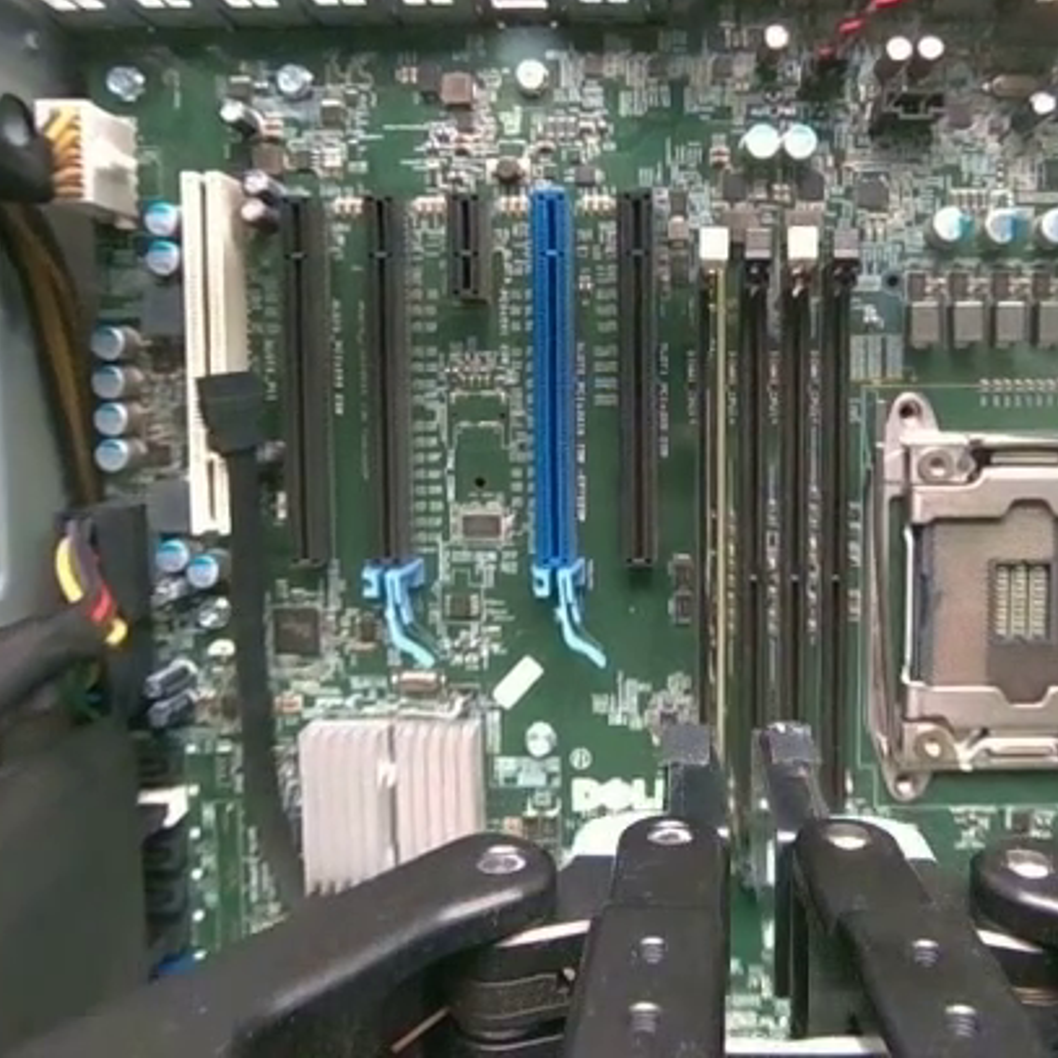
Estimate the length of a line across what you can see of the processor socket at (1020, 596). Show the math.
Real span: about 8.3 cm
Endpoints: (1020, 435), (1020, 768)
Apparent span = 768 - 435 = 333 px
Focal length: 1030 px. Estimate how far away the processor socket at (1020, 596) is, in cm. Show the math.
Depth = focal length * real span / apparent span = 1030 * 8.3 / 333 = 25.7 cm
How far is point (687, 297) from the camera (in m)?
0.253
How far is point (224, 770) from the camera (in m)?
0.261
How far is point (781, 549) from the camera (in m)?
0.254
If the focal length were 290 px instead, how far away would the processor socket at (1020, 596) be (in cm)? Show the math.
Depth = focal length * real span / apparent span = 290 * 8.3 / 333 = 7.2 cm
